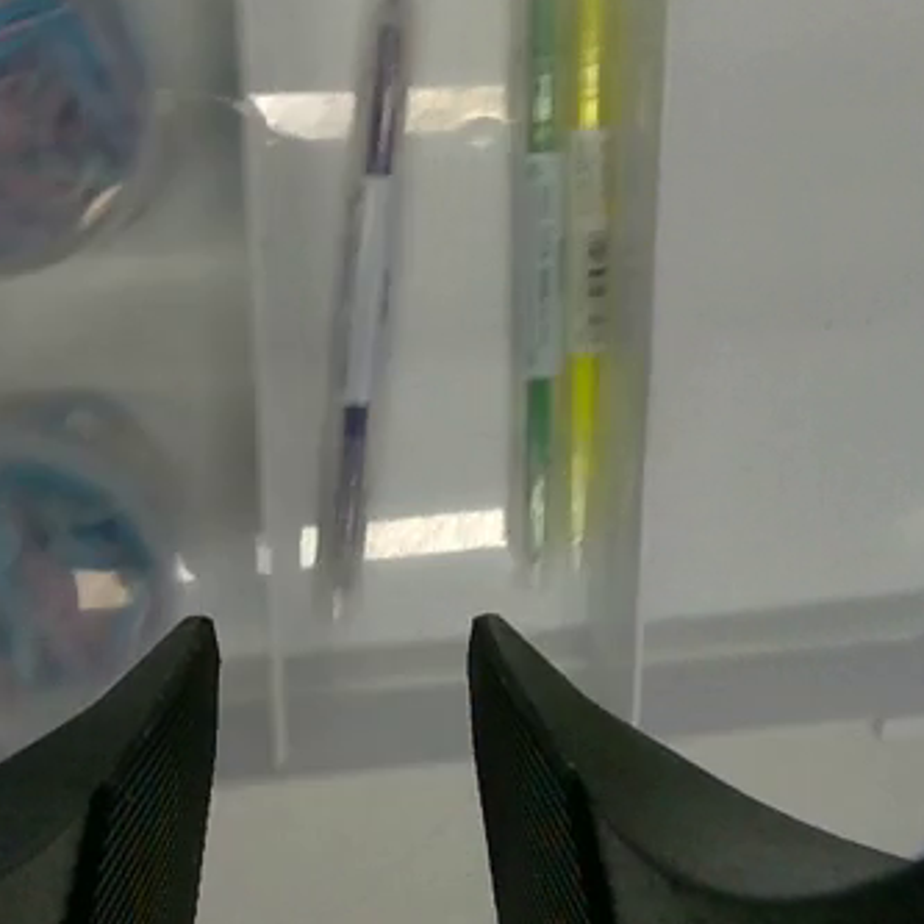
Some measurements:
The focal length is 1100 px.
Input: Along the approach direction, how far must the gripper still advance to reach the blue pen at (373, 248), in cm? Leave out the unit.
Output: 11.7
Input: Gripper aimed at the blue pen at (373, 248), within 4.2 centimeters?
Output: yes
